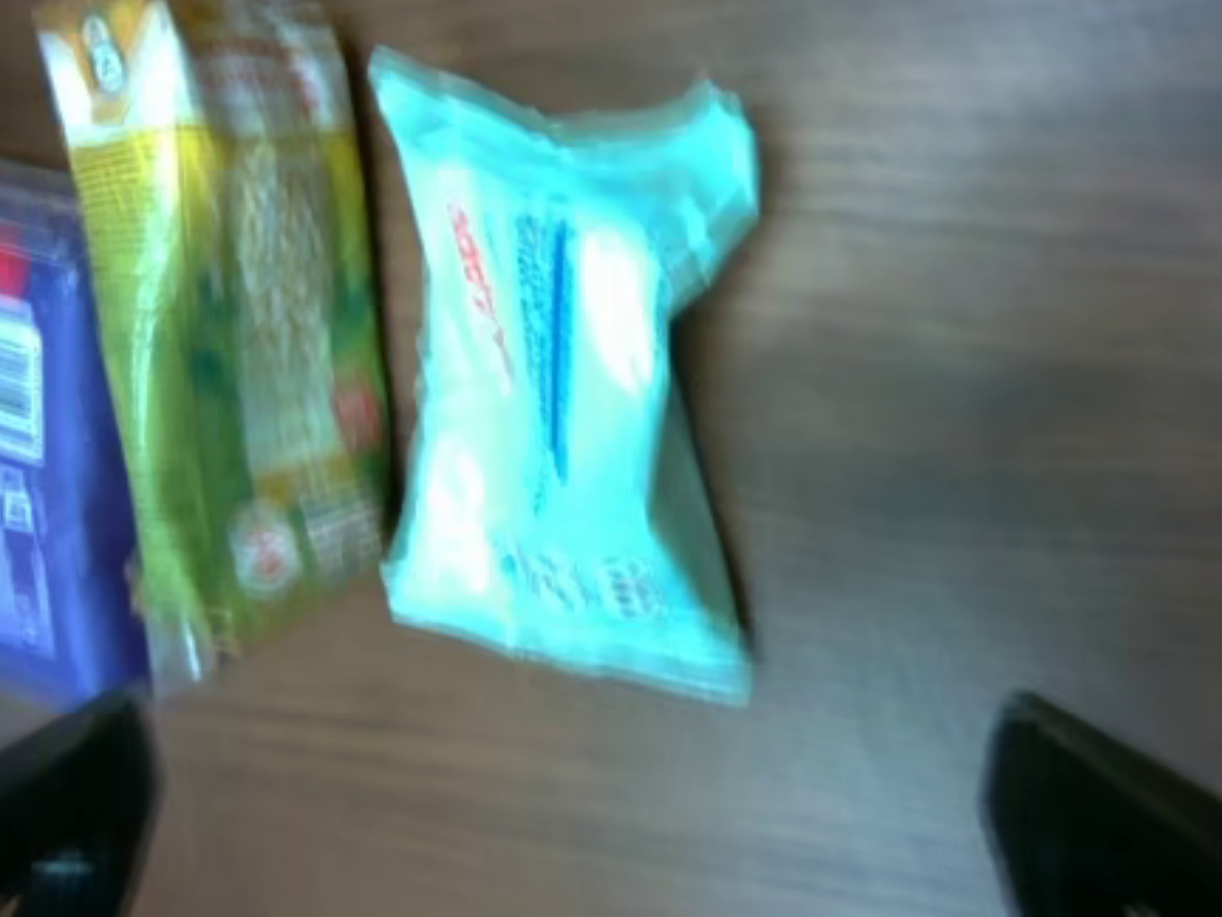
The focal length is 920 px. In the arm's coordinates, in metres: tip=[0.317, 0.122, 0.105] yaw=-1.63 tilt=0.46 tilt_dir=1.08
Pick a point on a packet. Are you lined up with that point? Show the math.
Packet: at (193, 66)
Spot straight below the gripper: (786, 450)
Gap right in the image: about -0.109 m
Gap up in the image: about 0.078 m
Image right, in the arm's axes = (cos(yaw), sin(yaw)) = (cos(-1.63), sin(-1.63)) = (-0.059, -0.998)
Image up, in the arm's axes = (-sin(yaw), cos(yaw)) = (0.998, -0.059)
Move = gap right * image right + gap up * image up = -0.109 * (-0.059, -0.998) + 0.078 * (0.998, -0.059) = (0.084, 0.104) m
Goal = tip + move = (0.317, 0.122) + (0.084, 0.104) = (0.401, 0.226) m
Length of the move = sqrt(0.084^2 + 0.104^2) = 0.134 m
Lined up (within 0.02 m)? 0.134 >= 0.02, so no
